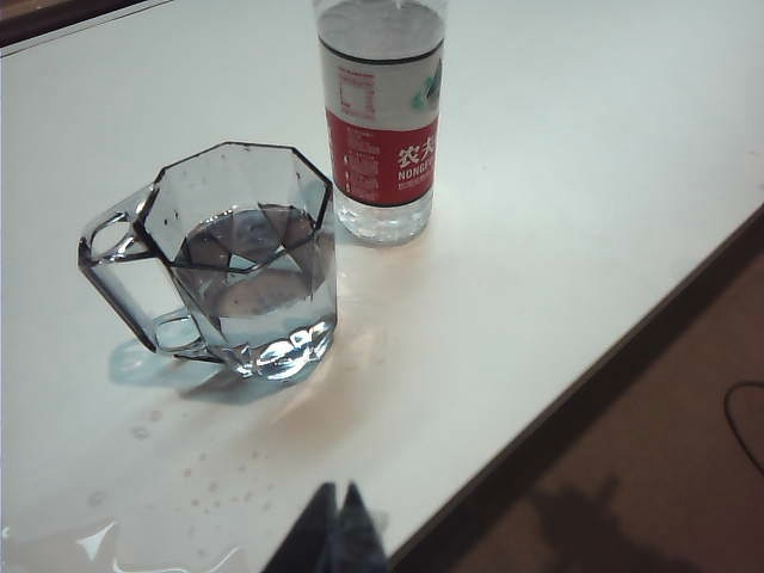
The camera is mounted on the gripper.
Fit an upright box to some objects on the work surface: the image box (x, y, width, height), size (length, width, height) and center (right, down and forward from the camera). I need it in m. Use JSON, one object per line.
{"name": "clear glass mug", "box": [79, 142, 258, 238], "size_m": [0.103, 0.070, 0.102], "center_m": [-0.074, -0.004, 0.272]}

